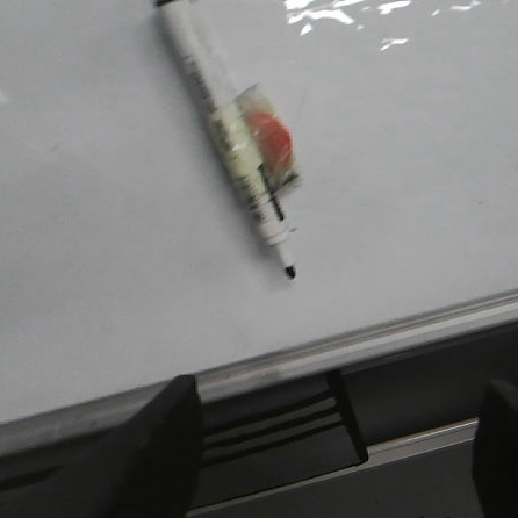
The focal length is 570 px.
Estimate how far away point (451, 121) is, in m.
0.270
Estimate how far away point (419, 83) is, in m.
0.260
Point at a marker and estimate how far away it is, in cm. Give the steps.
Pixel: (230, 132)
Edge pixels: (215, 144), (250, 129)
Size in pixels = sqrt((250 - 215)^2 + (144 - 129)^2) = 38 px
True size ≈ 1.6 cm
Depth = focal length * true size / size in pixels = 570 * 1.6 / 38 = 24.0 cm
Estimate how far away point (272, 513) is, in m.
1.075
